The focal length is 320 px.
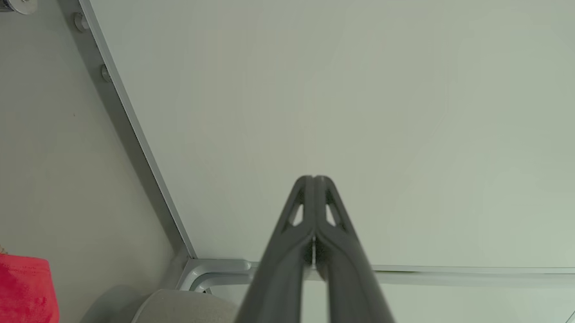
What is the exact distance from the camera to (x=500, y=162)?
1.956 feet

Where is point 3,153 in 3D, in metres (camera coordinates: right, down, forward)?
(-0.428, -0.013, 0.480)

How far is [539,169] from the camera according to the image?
587 mm

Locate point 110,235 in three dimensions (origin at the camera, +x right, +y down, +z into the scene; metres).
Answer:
(-0.384, 0.162, 0.693)

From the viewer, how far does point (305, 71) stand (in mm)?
565

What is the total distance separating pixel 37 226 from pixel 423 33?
712mm

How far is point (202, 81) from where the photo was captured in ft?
1.98

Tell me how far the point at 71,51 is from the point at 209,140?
0.996 feet

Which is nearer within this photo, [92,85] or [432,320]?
[92,85]

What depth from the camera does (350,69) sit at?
21.67 inches

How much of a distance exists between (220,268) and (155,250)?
0.19 meters

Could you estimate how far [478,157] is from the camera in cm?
59.9

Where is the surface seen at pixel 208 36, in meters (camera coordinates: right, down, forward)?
(-0.135, -0.218, 0.555)

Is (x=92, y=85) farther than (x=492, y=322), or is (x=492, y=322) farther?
(x=492, y=322)

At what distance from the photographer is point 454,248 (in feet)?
2.48

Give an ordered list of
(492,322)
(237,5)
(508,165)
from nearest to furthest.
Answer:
(237,5) < (508,165) < (492,322)

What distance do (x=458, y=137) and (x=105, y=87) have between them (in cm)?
73.7

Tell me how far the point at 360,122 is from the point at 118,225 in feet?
1.90

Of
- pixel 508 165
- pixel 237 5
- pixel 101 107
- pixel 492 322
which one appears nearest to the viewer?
pixel 237 5

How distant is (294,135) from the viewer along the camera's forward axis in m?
0.64

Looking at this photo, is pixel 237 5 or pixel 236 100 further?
pixel 236 100

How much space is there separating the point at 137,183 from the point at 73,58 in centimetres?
31.1

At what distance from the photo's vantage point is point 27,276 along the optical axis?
0.35 meters
